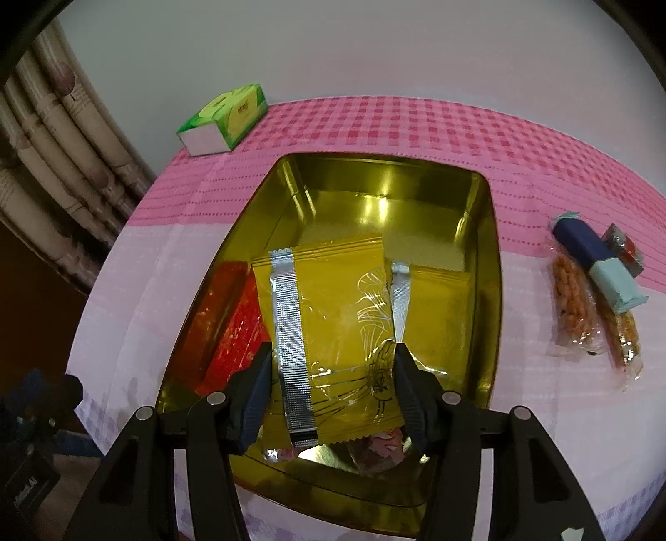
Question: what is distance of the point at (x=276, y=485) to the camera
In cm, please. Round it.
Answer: It's about 13 cm away.

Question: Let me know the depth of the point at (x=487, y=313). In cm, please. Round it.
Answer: It's 13 cm away.

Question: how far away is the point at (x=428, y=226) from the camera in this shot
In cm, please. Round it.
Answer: Depth: 20 cm.

